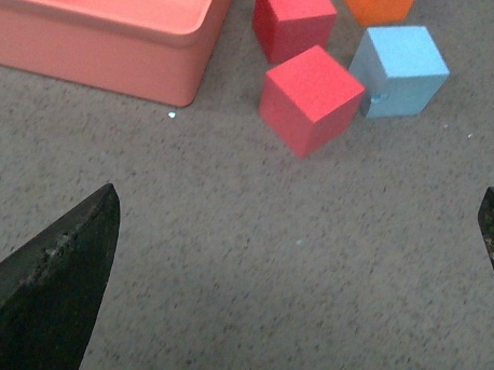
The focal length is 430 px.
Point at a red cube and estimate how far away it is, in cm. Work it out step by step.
Pixel: (311, 96)
Edge pixels: (275, 131), (341, 66)
Apparent size = sqrt((341 - 275)**2 + (131 - 66)**2) = 93 px
Real size ~ 7.8 cm
Depth = focal length * real size / apparent size = 430 * 7.8 / 93 = 36.1 cm
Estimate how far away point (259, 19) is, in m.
0.43
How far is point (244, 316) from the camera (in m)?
0.29
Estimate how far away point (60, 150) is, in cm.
34.7
